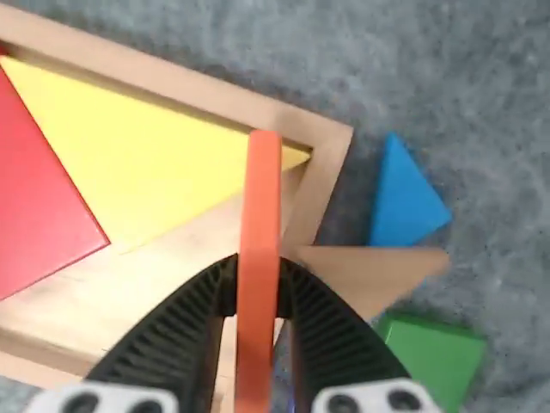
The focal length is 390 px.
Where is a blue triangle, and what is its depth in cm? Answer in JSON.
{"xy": [409, 208], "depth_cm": 12.7}
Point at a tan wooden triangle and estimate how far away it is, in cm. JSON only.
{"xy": [369, 277], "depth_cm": 12.3}
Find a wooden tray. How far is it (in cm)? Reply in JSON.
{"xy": [60, 324], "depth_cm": 14.4}
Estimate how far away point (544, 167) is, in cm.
13.0
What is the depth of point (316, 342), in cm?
8.8
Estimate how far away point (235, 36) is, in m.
0.124
